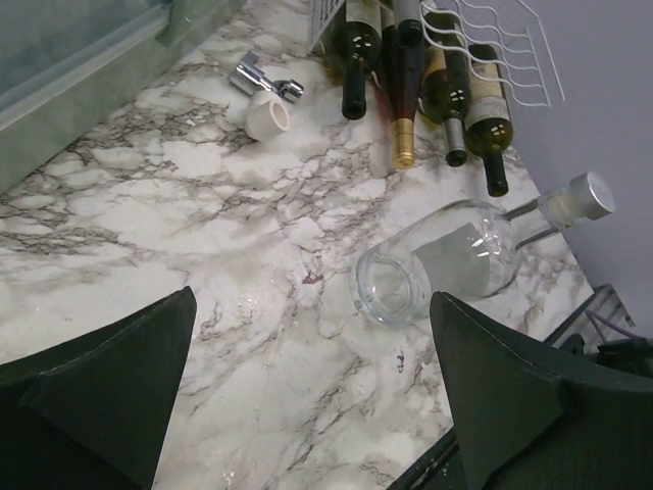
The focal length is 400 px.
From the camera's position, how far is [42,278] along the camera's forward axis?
284mm

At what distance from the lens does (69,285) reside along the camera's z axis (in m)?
0.292

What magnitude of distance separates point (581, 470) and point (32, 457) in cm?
9.3

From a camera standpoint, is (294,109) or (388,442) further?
(294,109)

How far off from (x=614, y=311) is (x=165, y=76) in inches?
33.65

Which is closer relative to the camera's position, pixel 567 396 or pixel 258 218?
pixel 567 396

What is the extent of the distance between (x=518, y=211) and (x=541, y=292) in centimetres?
40.0

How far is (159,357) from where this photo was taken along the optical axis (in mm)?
118

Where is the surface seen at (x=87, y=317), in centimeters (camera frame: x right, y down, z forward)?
(-17.8, 5.0, 29.0)

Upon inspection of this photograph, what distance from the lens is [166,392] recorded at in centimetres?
12.4

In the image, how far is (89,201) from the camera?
32.0cm

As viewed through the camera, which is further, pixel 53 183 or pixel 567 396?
pixel 53 183

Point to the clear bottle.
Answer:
(449, 260)

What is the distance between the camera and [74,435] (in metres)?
0.080

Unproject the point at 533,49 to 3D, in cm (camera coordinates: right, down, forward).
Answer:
(34.3, -33.8, 66.7)

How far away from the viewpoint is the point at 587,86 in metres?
0.719

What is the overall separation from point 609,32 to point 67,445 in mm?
900

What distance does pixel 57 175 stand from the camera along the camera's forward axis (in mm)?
314
